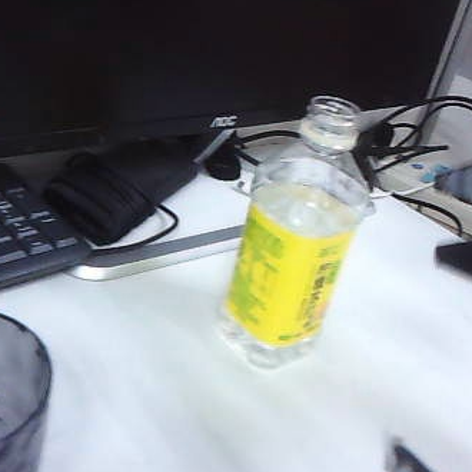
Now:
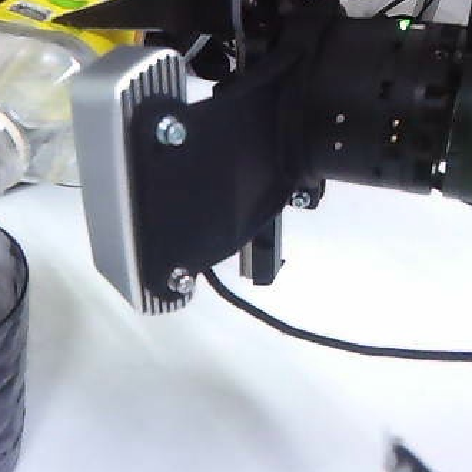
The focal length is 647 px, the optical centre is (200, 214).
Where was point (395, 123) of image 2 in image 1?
moved
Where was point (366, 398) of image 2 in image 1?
out of view
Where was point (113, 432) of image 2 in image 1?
out of view
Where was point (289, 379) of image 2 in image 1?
out of view
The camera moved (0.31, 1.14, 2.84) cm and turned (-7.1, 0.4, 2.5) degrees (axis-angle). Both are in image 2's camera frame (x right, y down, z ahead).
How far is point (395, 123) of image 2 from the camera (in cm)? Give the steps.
Match in image 1: it moved, so can't triangulate
Depth by eye ≈ 19.8 cm
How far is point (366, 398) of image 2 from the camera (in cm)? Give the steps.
Match in image 1: out of view, so can't triangulate
Depth by eye ≈ 31.9 cm
